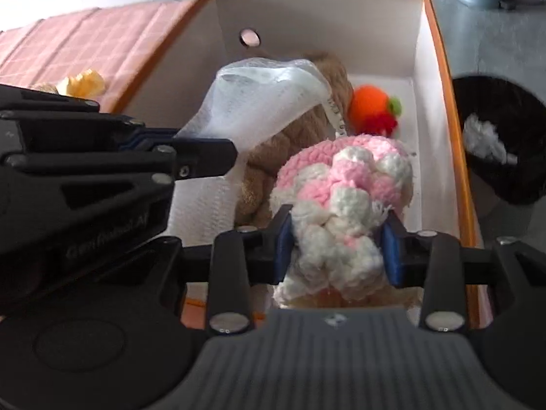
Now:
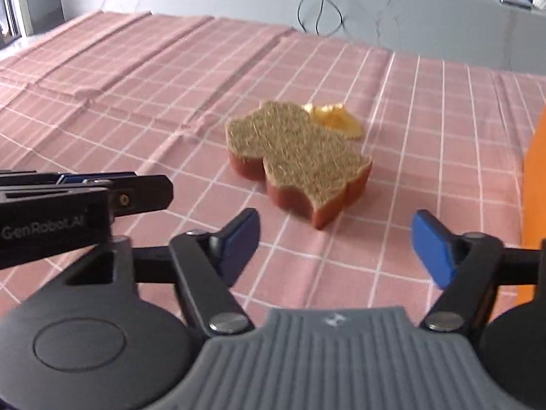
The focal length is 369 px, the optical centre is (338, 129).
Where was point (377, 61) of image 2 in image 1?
[146, 19]
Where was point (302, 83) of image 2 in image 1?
[84, 59]
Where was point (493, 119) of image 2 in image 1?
hidden
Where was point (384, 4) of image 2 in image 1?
out of view
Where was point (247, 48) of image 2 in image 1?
[57, 41]
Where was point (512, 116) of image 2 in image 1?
hidden
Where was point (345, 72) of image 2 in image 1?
[117, 38]
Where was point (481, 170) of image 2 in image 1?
hidden
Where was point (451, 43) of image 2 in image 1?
out of view
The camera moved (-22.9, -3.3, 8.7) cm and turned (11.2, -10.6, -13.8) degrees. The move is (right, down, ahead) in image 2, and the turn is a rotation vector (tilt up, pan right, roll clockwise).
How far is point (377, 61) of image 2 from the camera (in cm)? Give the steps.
Match in image 1: (146, 19)
Lens distortion: too large to triangulate
Estimated depth ≈ 52.0 cm
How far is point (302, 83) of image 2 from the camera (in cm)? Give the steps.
Match in image 1: (84, 59)
Lens distortion: too large to triangulate
Estimated depth ≈ 45.7 cm
